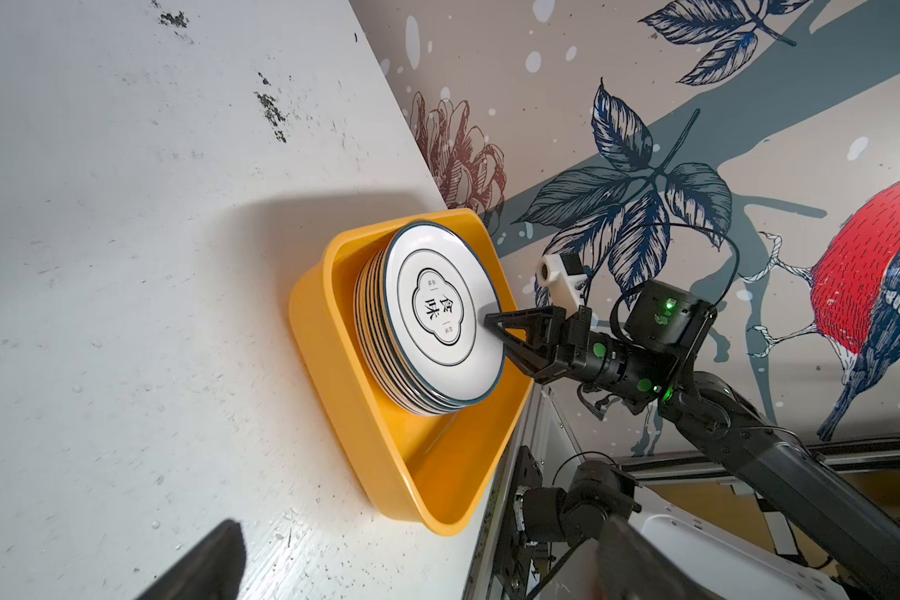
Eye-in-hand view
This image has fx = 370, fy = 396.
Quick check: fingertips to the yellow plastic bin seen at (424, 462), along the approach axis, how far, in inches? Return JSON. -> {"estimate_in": 9.0}
